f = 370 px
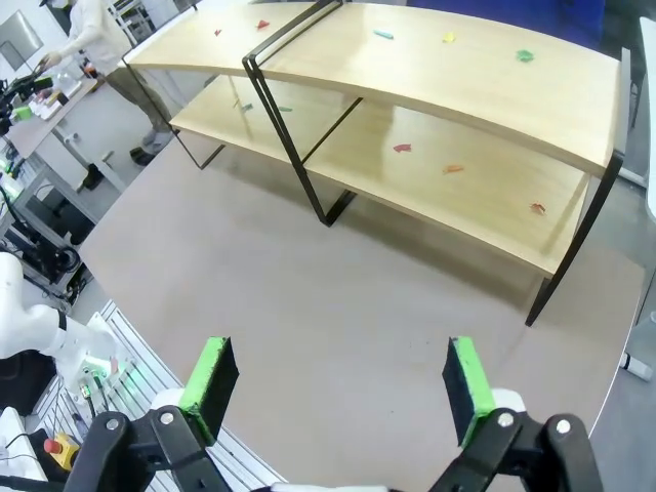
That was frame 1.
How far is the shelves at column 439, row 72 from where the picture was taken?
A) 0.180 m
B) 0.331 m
B
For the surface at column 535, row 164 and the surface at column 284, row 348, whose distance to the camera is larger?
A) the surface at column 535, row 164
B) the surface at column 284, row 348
B
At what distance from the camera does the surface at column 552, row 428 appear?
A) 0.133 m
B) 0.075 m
B
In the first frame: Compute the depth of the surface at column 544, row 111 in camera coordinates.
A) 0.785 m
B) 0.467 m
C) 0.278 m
C
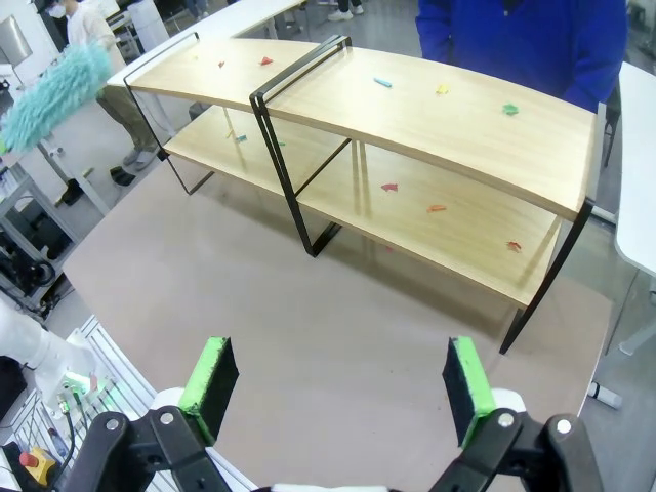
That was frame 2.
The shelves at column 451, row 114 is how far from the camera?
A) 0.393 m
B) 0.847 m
A
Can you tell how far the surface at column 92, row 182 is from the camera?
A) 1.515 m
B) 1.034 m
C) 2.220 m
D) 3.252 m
C
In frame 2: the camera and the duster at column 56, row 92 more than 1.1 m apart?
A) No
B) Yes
A
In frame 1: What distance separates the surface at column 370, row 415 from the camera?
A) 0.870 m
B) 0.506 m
B
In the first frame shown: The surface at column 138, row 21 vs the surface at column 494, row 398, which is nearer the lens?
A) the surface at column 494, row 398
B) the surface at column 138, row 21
A
